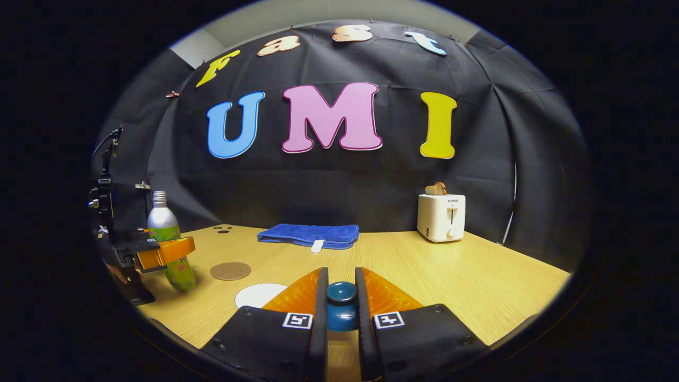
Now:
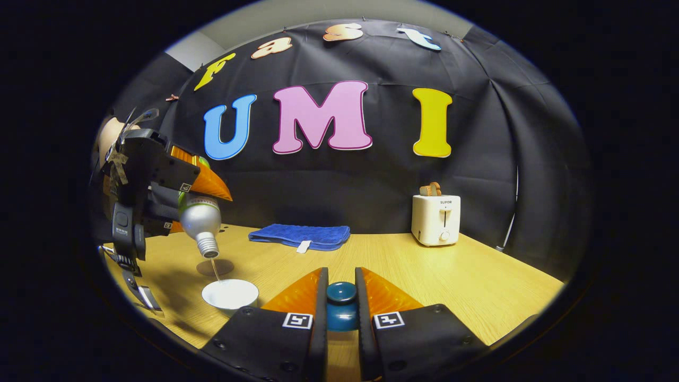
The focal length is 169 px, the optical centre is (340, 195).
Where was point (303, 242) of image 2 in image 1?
[316, 242]
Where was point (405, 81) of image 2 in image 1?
[413, 84]
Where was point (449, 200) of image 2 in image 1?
[456, 199]
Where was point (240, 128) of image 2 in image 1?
[247, 126]
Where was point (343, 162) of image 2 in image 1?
[352, 162]
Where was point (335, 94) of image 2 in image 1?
[346, 95]
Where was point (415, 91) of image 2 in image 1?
[423, 95]
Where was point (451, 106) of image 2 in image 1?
[455, 110]
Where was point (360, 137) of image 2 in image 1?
[371, 138]
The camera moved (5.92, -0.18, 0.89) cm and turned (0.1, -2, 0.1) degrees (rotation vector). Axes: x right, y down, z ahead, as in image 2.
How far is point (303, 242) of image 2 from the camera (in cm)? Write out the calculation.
In image 1: (316, 242)
Lens distortion: too large to triangulate
Depth ≈ 53.4 cm
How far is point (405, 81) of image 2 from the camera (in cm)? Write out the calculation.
In image 1: (413, 84)
Lens distortion: too large to triangulate
Depth ≈ 49.5 cm
